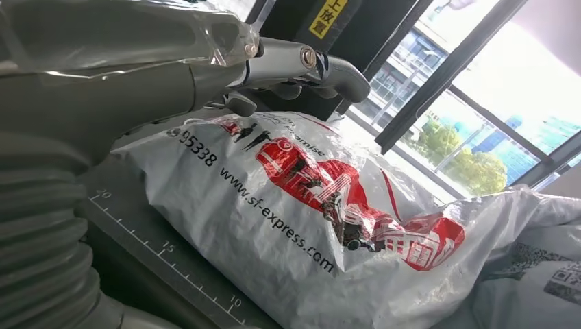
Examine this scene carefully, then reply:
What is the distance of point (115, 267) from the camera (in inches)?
6.25
